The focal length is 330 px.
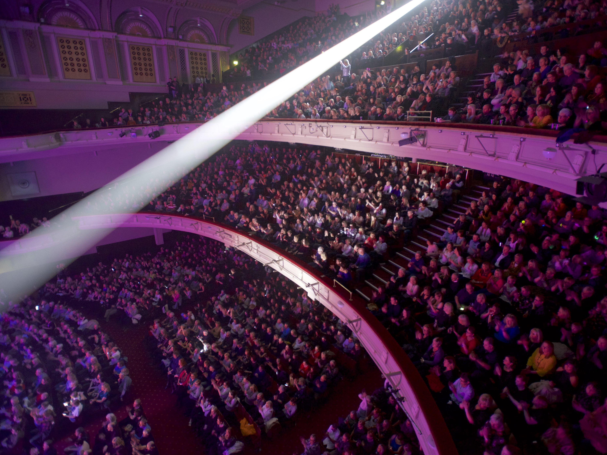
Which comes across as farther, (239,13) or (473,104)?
(239,13)

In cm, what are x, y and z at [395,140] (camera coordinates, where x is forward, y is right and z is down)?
(695, 198, -187)

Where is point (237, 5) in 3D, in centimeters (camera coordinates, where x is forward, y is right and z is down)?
(1603, -320, -1087)

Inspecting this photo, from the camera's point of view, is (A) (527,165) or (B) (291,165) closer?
(A) (527,165)

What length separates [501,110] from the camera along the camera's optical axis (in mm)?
4940

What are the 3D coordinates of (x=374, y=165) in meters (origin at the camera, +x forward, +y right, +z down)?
(11.12, 2.44, -2.15)

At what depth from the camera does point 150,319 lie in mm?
12037

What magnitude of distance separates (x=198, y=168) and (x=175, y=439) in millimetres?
12038

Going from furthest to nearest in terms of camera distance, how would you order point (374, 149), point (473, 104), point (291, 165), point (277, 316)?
point (291, 165) → point (277, 316) → point (374, 149) → point (473, 104)

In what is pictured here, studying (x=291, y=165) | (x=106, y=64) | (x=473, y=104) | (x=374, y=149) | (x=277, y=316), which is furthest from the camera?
(x=106, y=64)

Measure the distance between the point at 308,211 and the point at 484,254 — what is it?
4.94 metres

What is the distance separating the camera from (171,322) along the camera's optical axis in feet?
35.5

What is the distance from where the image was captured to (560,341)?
3772 millimetres

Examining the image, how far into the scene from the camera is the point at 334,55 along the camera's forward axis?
499 inches

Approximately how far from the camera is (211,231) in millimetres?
12248

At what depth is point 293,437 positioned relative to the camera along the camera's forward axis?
677 cm

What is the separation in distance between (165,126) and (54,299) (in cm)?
873

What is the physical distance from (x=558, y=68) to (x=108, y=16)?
1664 cm

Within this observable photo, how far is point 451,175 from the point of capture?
8.40 m

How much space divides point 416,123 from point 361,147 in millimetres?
1937

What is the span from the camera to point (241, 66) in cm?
1659

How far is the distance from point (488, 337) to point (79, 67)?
1746 centimetres

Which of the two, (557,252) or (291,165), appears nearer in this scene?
(557,252)
